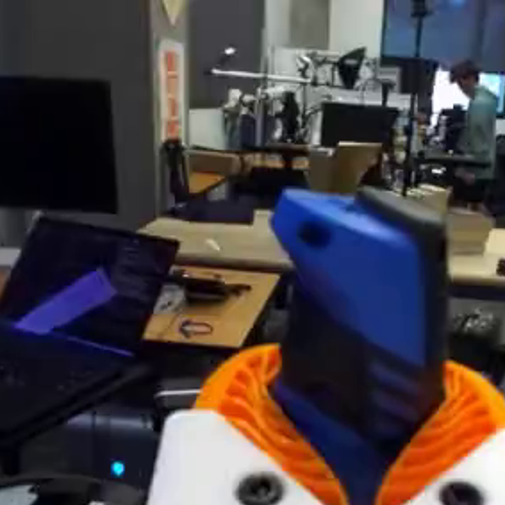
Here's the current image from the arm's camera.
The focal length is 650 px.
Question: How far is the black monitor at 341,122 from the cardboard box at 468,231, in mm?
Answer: 2684

